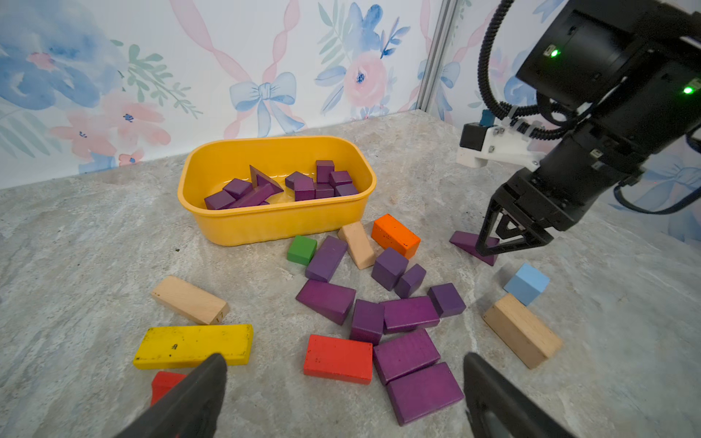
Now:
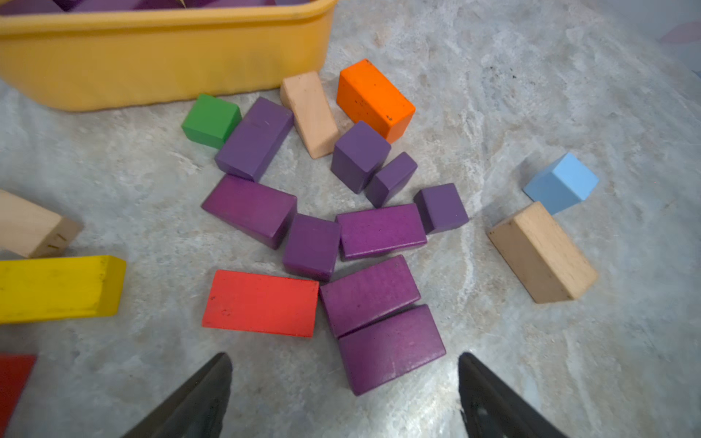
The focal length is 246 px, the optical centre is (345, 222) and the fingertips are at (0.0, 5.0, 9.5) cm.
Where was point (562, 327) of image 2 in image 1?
[555, 389]
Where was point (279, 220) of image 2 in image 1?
[347, 303]
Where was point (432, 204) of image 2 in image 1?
[439, 296]
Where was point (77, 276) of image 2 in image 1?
[235, 335]
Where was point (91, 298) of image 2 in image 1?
[242, 348]
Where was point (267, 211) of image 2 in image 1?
[338, 299]
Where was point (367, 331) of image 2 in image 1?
[407, 378]
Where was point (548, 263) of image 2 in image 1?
[524, 332]
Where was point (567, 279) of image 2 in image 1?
[539, 343]
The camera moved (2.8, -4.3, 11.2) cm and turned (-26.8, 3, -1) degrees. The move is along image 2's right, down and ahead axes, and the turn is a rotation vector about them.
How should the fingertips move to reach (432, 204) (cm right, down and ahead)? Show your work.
Match in image 1: (439, 296)
Lens distortion: small, but non-square pixels can throw off triangulation
Depth ≈ 17.9 cm
Right of the camera = (x − centre x) × depth / focal length = (432 − 345) × 17.9 / 246 = 6.3 cm
Down from the camera = (y − centre y) × depth / focal length = (204 − 222) × 17.9 / 246 = -1.3 cm
From the fingertips = (right, down, depth) − fingertips = (6.3, -1.3, 17.9) − (0.0, 5.0, 9.5) = (6.3, -6.3, 8.4) cm
Between the fingers? no
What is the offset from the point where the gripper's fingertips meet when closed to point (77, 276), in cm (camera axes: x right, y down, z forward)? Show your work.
Match in image 1: (235, 335)
Lens distortion: small
With the camera's turn undone = (235, 335) rotated by (26.8, -3, 1) degrees = (229, 212)
Shift in x = 229 − 77 = 152 px
Pixels from centre = 229 − 345 = -116 px
Depth = (focal length × move right − pixels from centre × move ahead) / shift = (246 × 2.8 − (-116) × 11.2) / 152 = (688.8 − (-1299.2)) / 152 = 1988 / 152 = 13.1 cm
Right of the camera ≈ -14.3 cm
Down from the camera ≈ 2.7 cm
From the fingertips = (right, down, depth) − fingertips = (-14.3, 2.7, 13.1) − (0.0, 5.0, 9.5) = (-14.3, -2.3, 3.6) cm
Between the fingers? no
